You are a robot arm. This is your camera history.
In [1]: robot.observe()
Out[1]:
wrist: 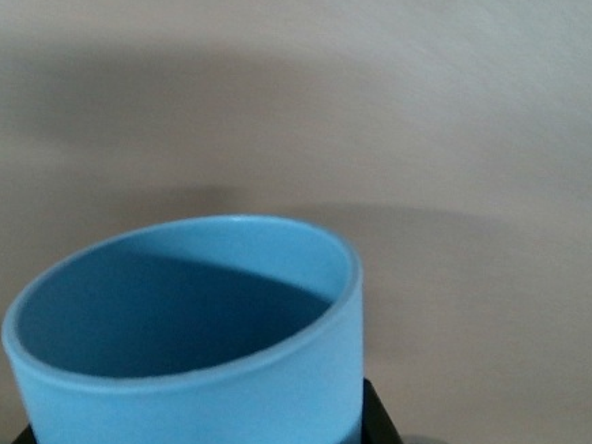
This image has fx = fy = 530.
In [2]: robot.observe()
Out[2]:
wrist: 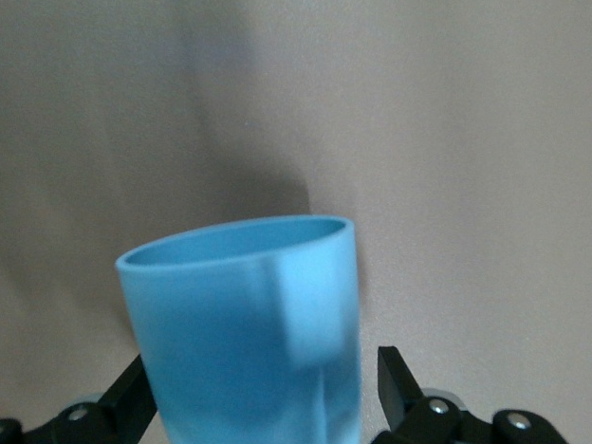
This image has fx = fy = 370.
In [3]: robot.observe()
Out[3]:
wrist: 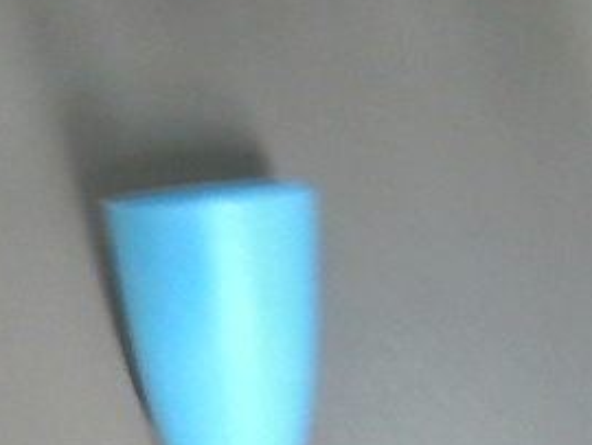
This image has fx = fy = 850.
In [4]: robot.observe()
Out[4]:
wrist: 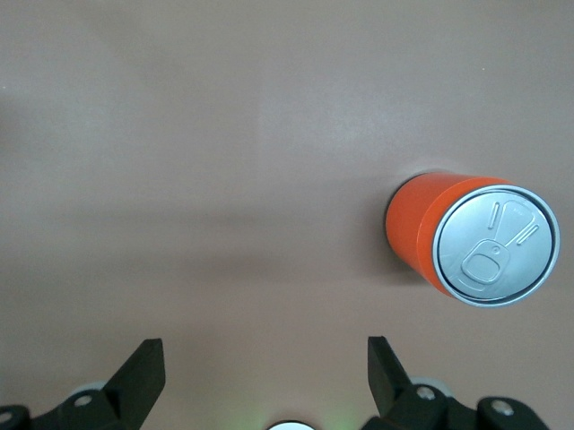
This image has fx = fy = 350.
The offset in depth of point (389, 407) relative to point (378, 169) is -20.0 inches.
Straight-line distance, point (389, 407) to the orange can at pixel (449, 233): 14.4 inches.
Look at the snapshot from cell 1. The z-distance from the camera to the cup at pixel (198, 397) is 3.3 inches.
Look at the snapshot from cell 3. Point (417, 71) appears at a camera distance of 14.2 inches.
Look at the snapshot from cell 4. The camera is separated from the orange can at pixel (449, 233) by 17.5 inches.
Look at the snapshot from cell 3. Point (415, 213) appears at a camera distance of 14.3 inches.
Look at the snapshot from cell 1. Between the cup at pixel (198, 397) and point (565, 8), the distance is 6.3 inches.
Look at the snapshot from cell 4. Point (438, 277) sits 17.9 inches from the camera.
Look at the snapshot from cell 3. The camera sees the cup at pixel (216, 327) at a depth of 11.8 inches.
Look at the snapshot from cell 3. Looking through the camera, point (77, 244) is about 13.4 inches away.
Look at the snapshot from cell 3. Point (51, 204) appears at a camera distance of 13.4 inches.
